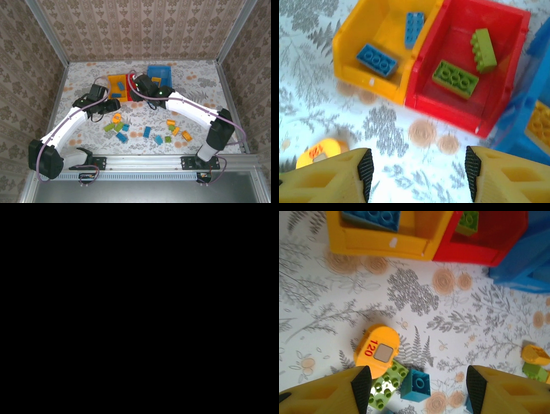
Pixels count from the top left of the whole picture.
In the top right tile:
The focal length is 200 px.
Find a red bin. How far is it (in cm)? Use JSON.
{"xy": [446, 106], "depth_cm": 26.5}
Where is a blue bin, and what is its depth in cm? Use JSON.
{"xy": [517, 121], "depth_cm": 19.3}
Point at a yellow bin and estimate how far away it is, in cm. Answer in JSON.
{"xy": [382, 14], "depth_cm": 35.4}
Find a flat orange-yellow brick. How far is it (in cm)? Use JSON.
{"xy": [547, 131], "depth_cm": 26.5}
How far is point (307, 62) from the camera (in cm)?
35.8
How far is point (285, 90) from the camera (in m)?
0.34
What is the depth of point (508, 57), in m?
0.27
